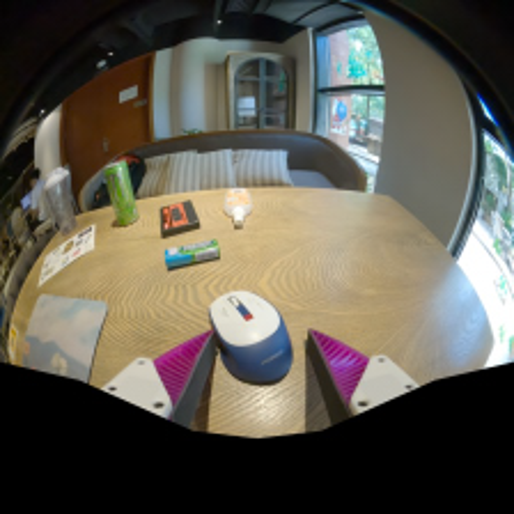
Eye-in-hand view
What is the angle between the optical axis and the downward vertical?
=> Roughly 50°.
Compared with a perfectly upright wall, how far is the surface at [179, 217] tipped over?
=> Roughly 89°.
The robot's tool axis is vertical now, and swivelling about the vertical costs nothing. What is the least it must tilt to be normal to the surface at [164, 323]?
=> Roughly 0°.
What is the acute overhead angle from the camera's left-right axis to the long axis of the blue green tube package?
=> Roughly 18°.
